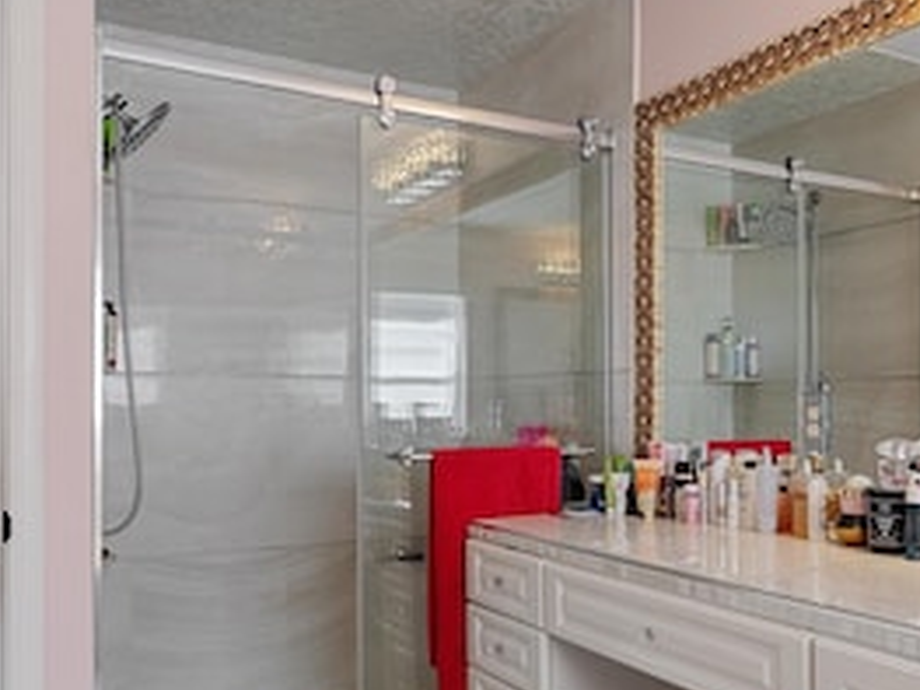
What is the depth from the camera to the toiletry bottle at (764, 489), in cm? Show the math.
Opposite edges: (767, 455), (765, 533)
Physical size parallel to the image plane ≈ 17.7 cm
Size in pixels = √((767 − 765)² + (533 − 455)²) = 78 px
Focal length ≈ 970 px
Distance from the camera = focal length × physical size ÷ size in pixels = 970 × 17.7 ÷ 78 = 220.1 cm
